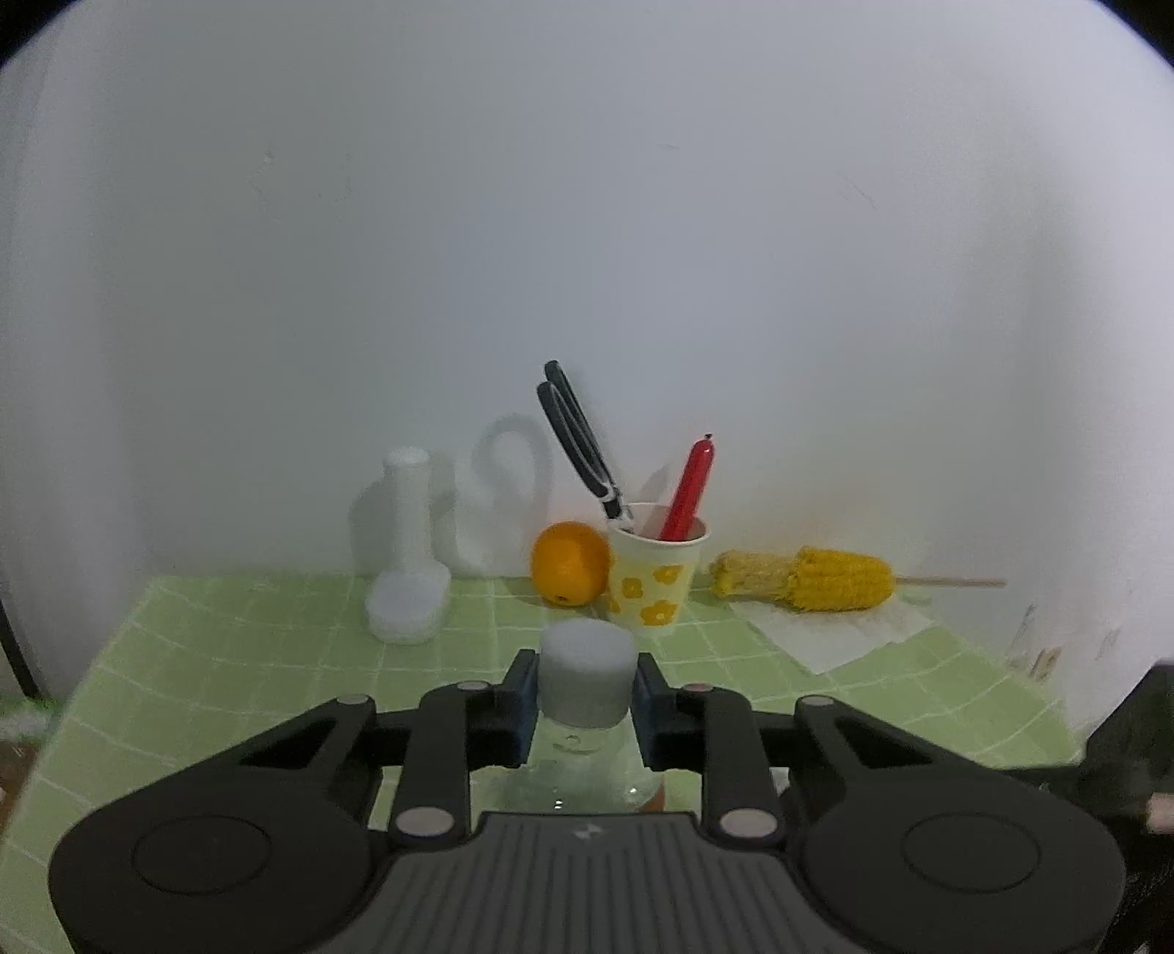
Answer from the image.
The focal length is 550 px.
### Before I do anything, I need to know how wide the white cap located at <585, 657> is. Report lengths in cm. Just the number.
2.2

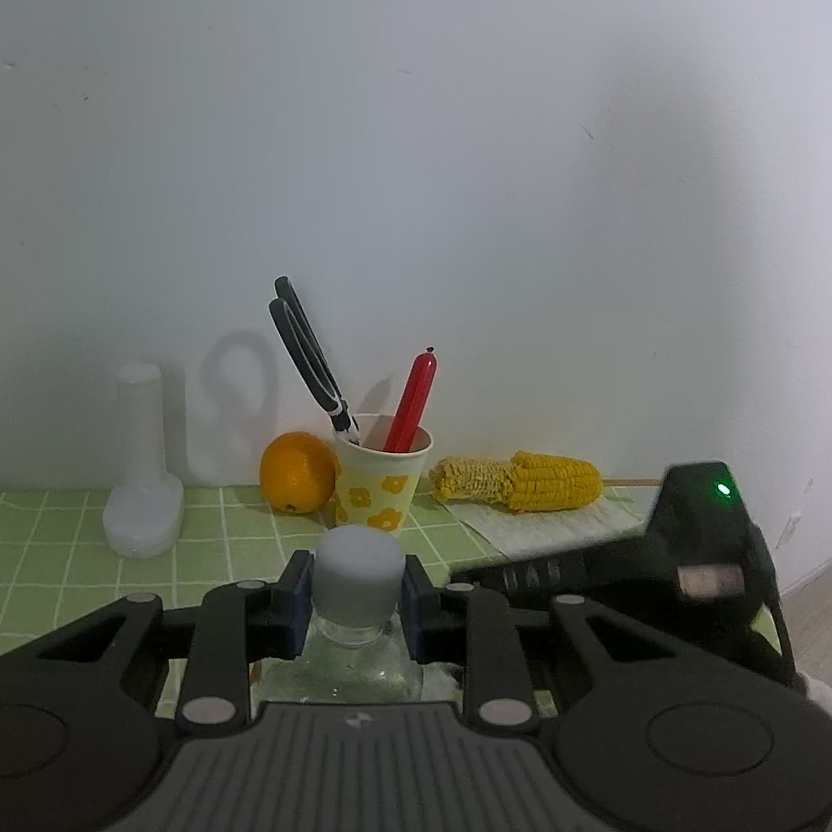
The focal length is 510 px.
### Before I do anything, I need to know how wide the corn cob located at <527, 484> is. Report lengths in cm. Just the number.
5.1

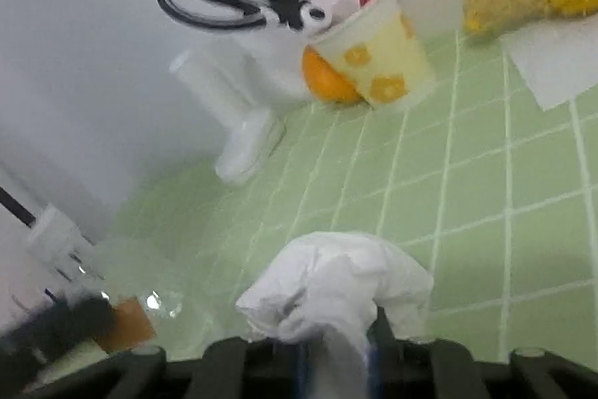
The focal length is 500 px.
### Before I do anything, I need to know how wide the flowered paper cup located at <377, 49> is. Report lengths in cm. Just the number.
5.3

